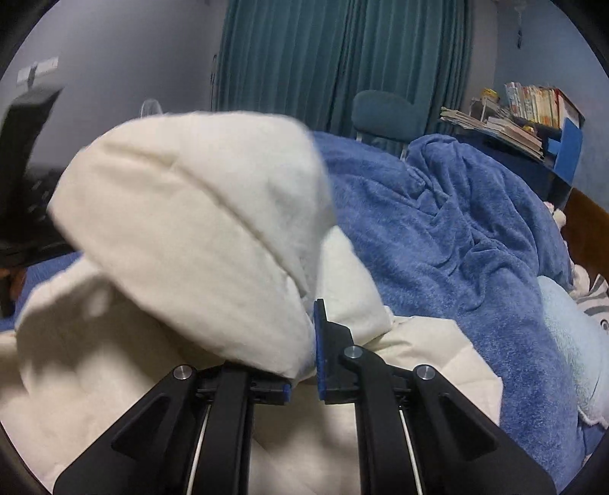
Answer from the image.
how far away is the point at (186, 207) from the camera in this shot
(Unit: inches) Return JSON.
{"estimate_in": 2.8}
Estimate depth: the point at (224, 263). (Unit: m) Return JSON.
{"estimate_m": 0.073}
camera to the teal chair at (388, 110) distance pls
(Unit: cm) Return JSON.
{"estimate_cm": 96.2}
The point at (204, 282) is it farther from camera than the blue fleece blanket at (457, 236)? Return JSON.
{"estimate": false}
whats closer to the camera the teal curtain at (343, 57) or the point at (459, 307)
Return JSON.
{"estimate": "point at (459, 307)"}
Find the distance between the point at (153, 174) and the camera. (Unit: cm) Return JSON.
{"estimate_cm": 6.8}
